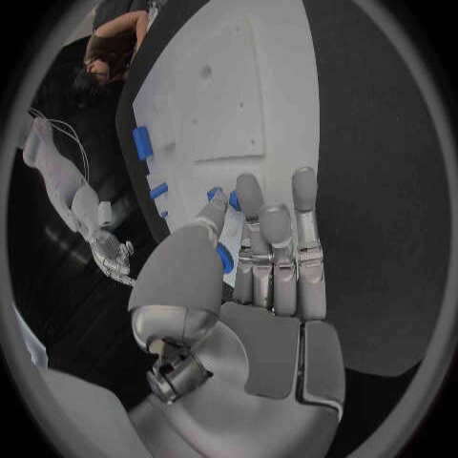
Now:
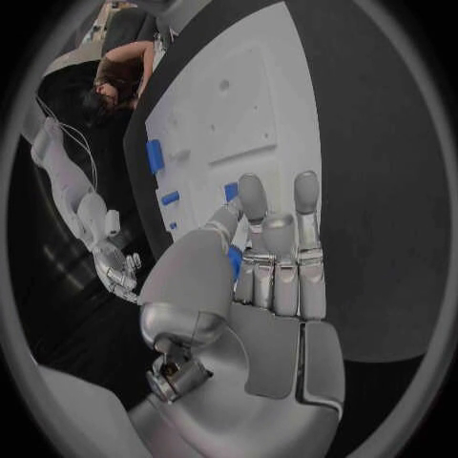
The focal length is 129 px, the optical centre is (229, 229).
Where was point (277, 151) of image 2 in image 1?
[264, 158]
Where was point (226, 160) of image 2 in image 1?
[211, 159]
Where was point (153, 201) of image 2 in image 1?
[145, 186]
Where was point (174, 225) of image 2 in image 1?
[165, 214]
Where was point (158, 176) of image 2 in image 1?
[148, 162]
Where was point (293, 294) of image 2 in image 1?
moved
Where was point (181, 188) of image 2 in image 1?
[170, 180]
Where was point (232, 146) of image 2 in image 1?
[215, 147]
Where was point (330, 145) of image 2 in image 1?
[329, 162]
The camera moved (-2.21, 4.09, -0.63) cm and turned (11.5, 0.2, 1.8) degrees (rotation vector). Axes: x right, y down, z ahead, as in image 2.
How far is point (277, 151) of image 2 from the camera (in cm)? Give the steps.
Same point in image 1: (264, 158)
Lens distortion: too large to triangulate
Depth by eye ≈ 13.7 cm
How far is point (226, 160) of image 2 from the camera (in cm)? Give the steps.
Same point in image 1: (211, 159)
Lens distortion: too large to triangulate
Depth by eye ≈ 17.9 cm
